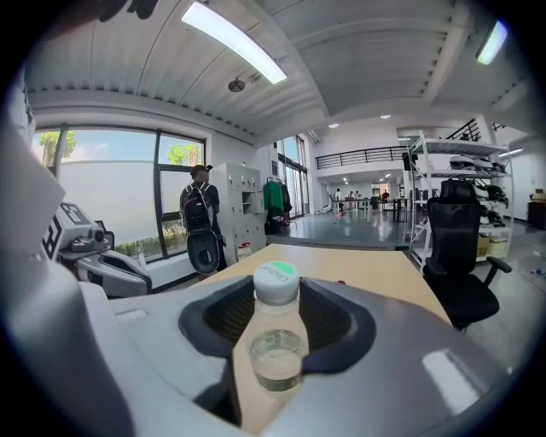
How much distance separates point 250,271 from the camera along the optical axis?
0.703 m

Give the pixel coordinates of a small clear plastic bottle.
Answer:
(275, 341)

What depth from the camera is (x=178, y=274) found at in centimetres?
177.5

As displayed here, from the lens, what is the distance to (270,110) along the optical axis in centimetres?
203.6

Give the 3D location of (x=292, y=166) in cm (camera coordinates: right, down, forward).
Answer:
(59.9, -211.0, 512.1)

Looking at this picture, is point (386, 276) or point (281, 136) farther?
point (281, 136)

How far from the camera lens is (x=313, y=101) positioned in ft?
5.912

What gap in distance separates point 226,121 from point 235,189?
1.532m

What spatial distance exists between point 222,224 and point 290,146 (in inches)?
176.94

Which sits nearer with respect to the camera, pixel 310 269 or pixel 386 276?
pixel 386 276

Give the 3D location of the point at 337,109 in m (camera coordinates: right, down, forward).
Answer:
(1.107, -2.007, 1.854)

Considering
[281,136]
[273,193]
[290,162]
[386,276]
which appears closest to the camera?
[386,276]

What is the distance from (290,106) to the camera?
6.351 ft

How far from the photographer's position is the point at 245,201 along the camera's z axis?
250.4 cm

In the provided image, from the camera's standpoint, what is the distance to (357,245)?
2136mm

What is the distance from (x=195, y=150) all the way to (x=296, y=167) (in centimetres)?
407.9

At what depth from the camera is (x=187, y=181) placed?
2131mm

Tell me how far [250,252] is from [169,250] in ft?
4.947
